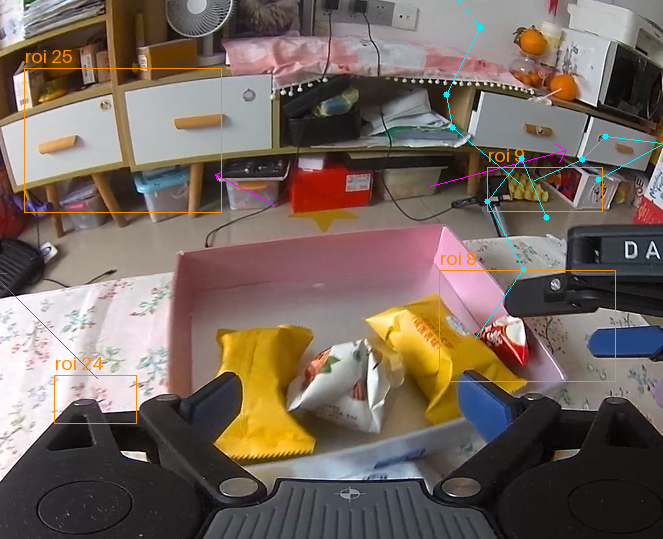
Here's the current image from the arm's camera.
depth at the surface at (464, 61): 91.2 cm
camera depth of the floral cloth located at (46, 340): 27.1 cm
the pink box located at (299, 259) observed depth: 33.2 cm
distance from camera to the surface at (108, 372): 25.5 cm
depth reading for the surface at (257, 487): 5.9 cm
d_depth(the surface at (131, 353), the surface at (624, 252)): 18.0 cm
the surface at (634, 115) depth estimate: 101.0 cm
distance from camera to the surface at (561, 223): 111.3 cm
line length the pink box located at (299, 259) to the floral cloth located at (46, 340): 25.2 cm
